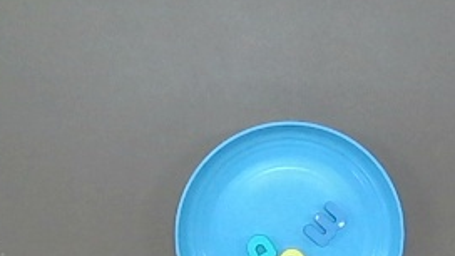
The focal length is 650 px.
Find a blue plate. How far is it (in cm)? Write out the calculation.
Position in the image: (278, 168)
Edges: (174, 235), (403, 235)
Apparent size = 403 - 174 = 229 px
Real size ≈ 19.7 cm
Depth = focal length × real size / apparent size = 650 × 19.7 / 229 = 55.9 cm
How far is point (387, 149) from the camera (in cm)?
57.5
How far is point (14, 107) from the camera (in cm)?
57.1
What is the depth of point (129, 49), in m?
0.566
